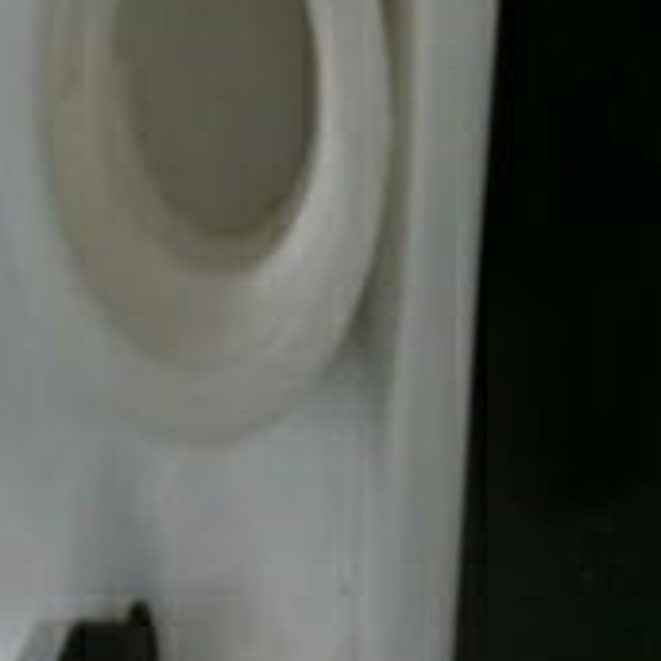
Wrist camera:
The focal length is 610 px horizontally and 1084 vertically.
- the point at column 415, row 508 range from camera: 9.2 centimeters
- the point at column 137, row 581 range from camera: 9.0 centimeters
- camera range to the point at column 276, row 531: 9.0 centimeters
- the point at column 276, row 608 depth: 9.2 centimeters
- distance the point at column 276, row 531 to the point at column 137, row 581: 2.0 centimeters
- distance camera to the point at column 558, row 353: 9.1 centimeters
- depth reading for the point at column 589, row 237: 8.8 centimeters
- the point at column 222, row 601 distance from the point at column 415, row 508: 3.0 centimeters
